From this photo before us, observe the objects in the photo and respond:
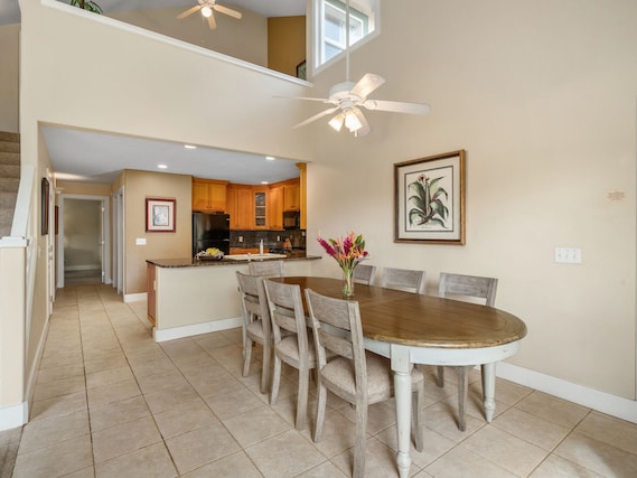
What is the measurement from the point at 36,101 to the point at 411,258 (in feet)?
12.6

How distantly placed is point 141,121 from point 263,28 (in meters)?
4.66

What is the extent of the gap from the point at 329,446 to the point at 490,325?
43.9 inches

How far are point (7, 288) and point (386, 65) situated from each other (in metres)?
3.90

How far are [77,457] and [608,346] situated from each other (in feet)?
10.9

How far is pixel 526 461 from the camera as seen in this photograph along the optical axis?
68.7 inches

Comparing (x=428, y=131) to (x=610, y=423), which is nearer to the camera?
(x=610, y=423)

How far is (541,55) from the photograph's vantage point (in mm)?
2501

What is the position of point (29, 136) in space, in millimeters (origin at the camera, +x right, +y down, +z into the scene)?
(-2572, -918, 2911)

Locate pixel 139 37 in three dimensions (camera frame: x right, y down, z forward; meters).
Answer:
(-1.89, -2.13, 3.46)

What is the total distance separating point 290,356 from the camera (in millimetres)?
2138

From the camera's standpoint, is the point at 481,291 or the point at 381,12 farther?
the point at 381,12

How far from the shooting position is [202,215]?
623cm

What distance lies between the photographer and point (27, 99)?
2909 millimetres

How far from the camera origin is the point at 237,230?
23.5 ft

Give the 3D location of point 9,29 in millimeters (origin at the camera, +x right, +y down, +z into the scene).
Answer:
(-4934, -3343, 5217)

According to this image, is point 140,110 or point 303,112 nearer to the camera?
point 140,110

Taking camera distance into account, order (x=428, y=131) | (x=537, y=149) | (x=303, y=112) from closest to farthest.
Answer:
(x=537, y=149), (x=428, y=131), (x=303, y=112)

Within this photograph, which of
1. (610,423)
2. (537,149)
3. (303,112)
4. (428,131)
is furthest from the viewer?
(303,112)

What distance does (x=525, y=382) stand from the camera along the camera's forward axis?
2.64m

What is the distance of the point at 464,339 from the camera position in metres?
1.49

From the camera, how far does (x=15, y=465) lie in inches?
67.3

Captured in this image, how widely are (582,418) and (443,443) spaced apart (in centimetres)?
106
